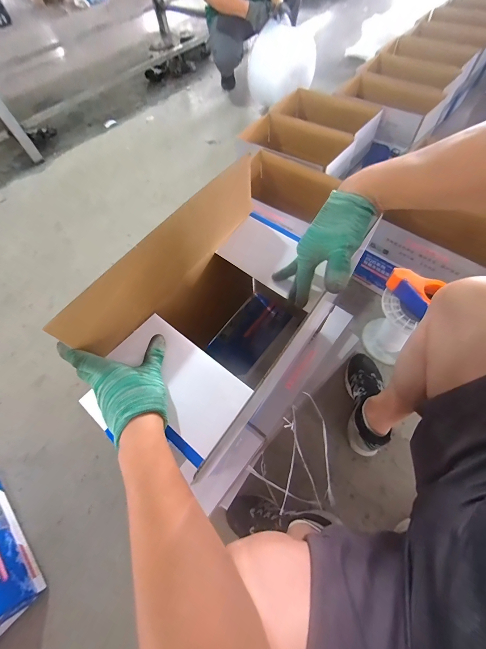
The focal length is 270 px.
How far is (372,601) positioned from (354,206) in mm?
457

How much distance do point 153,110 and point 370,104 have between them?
4.594ft

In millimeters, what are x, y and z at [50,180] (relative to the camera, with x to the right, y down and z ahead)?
(-1027, -766, 1426)

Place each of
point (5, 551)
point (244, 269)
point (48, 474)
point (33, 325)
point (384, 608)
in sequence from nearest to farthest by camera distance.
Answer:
point (384, 608), point (244, 269), point (5, 551), point (48, 474), point (33, 325)

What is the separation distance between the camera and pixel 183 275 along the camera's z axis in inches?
18.69

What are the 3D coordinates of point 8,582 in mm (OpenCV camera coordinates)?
(-523, 577, 599)

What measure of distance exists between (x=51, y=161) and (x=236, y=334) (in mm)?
1596

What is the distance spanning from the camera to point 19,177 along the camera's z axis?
1.468m

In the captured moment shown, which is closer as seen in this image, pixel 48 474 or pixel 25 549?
pixel 25 549

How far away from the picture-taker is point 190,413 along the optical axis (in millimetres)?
359

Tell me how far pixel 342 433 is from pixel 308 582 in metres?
0.533

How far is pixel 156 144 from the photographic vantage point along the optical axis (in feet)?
4.809

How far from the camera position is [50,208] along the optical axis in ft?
4.225

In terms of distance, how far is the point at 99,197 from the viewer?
49.64 inches

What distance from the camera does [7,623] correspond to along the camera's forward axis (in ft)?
1.957

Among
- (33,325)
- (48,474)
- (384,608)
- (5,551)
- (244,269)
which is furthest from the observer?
(33,325)

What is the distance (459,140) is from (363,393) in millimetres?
608

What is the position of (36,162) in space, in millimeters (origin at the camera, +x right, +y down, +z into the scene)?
(-1151, -899, 1493)

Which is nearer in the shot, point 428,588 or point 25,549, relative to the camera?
point 428,588

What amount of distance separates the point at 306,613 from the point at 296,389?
41.9 centimetres

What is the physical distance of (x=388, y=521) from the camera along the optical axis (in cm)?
66.6

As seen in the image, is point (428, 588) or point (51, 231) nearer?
point (428, 588)

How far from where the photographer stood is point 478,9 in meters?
1.307
